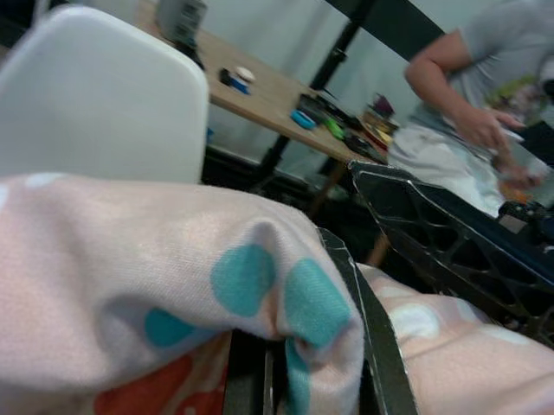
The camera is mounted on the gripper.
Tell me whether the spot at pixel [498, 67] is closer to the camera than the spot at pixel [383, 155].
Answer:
yes
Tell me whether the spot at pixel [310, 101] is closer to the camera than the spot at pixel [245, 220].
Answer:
no
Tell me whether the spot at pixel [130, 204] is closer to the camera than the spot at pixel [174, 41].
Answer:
yes
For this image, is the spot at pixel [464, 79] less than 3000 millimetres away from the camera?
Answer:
yes
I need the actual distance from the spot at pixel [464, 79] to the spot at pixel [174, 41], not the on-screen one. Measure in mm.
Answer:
825 millimetres
